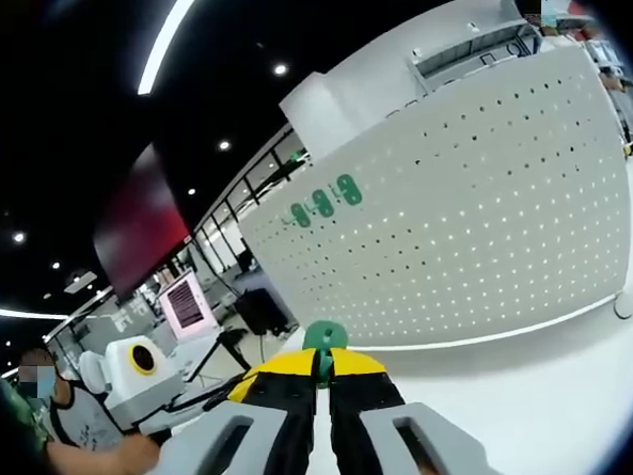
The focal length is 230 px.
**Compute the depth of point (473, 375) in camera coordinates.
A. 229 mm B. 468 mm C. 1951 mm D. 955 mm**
A. 229 mm

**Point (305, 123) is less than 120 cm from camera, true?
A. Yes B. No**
B. No

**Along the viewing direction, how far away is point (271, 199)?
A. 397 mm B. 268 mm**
A. 397 mm

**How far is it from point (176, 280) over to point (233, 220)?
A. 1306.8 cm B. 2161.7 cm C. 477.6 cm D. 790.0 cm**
C. 477.6 cm

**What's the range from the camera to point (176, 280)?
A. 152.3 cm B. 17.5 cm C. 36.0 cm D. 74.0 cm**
D. 74.0 cm

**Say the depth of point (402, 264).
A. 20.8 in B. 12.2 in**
B. 12.2 in

